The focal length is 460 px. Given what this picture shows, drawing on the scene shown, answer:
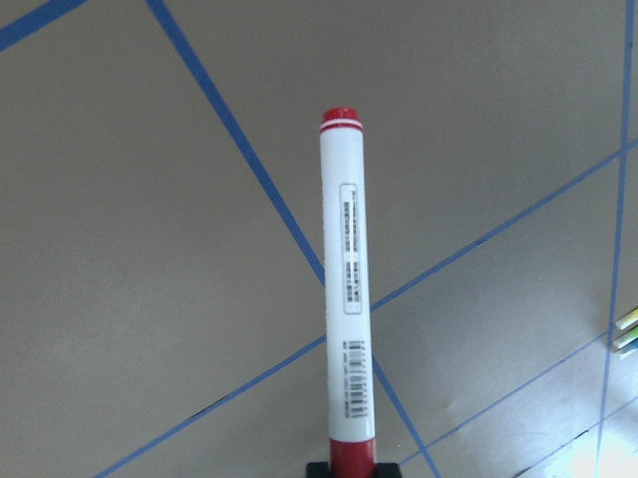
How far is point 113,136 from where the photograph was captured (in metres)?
0.345

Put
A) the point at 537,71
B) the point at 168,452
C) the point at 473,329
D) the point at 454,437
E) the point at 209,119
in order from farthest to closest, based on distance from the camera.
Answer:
the point at 454,437 → the point at 473,329 → the point at 168,452 → the point at 537,71 → the point at 209,119

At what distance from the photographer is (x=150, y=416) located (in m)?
0.519

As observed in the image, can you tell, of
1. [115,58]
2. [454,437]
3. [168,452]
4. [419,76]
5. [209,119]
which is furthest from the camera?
[454,437]

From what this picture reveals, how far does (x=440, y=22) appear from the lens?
0.391 m

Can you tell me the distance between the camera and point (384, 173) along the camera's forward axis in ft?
1.497

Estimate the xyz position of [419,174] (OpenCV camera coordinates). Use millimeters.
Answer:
(102, -68, 472)

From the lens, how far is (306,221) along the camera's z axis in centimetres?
45.3

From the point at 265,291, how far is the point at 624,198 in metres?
0.505

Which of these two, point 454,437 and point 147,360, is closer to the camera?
point 147,360

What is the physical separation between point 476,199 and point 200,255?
0.307m

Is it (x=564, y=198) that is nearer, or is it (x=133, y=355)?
(x=133, y=355)

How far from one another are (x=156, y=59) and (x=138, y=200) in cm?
11.3

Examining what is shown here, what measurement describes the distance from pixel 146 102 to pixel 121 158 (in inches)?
1.92

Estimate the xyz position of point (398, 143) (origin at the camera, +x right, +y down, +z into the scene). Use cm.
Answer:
(7.6, -9.3, 44.2)

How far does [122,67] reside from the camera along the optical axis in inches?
12.72

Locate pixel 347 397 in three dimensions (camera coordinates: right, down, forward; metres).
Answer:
(0.009, 0.050, 0.146)

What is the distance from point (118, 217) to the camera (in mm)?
381

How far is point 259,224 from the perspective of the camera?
1.427ft

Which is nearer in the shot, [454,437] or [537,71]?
[537,71]

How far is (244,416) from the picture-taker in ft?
1.910

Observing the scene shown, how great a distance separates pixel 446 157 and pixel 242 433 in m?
0.425

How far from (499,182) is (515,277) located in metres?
0.174
